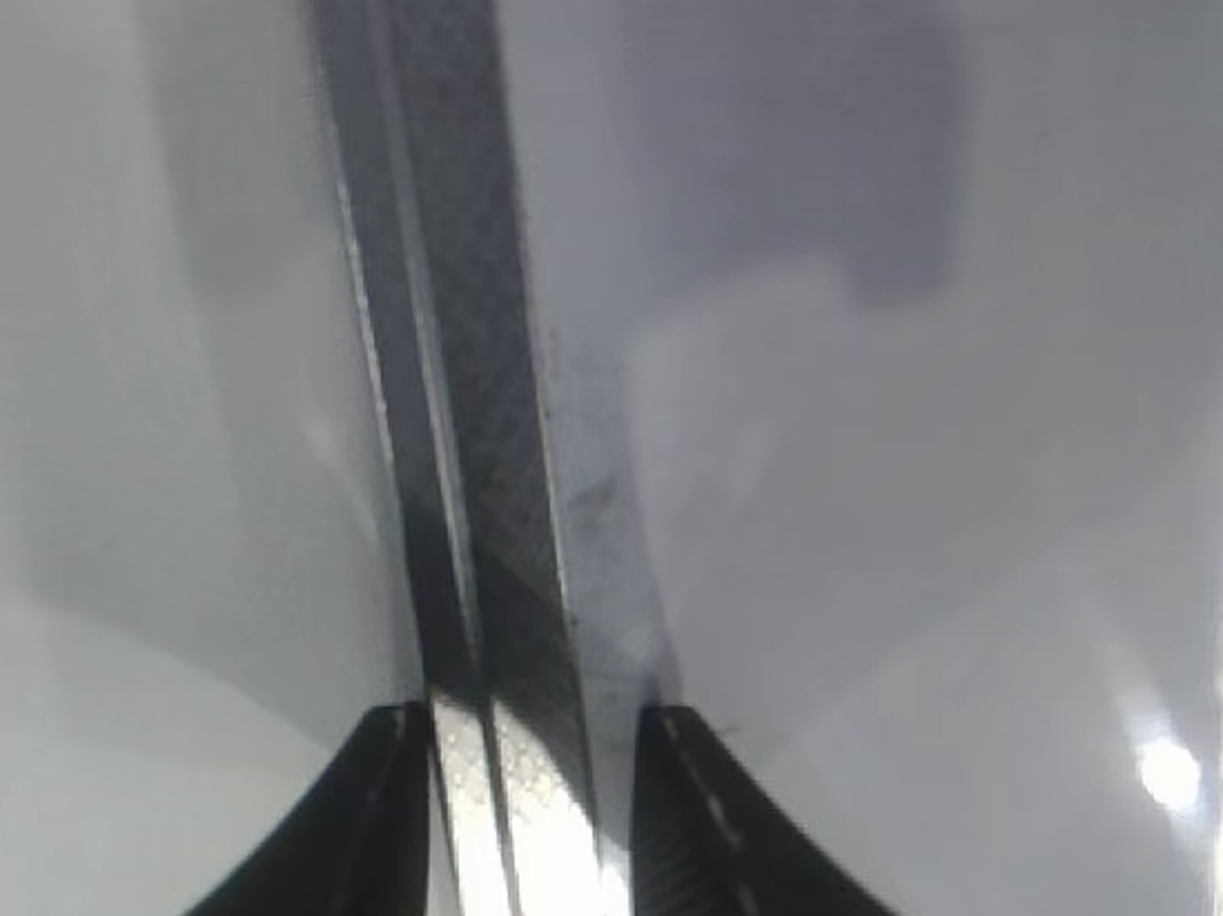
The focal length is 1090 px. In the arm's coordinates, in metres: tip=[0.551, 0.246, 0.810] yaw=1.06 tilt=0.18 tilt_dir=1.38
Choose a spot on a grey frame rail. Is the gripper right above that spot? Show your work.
Grey frame rail: pixel (504, 669)
Spot straight below the gripper: (527, 764)
Offset right in the picture ≈ -0.003 m
Offset up in the picture ≈ 0.012 m
Picture right, in the arm's axes = (cos(yaw), sin(yaw)) = (cos(1.06), sin(1.06)) = (0.489, 0.872)
Picture up, in the arm's axes = (-sin(yaw), cos(yaw)) = (-0.872, 0.489)
Move = offset right * picture right + offset up * picture up = -0.003 * (0.489, 0.872) + 0.012 * (-0.872, 0.489) = (-0.012, 0.003) m
Target = tip + move = (0.551, 0.246) + (-0.012, 0.003) = (0.539, 0.249) m
Distance to move = sqrt((-0.012)^2 + 0.003^2) = 0.012 m
Lined up (within 0.02 m)? 0.012 < 0.02, so yes
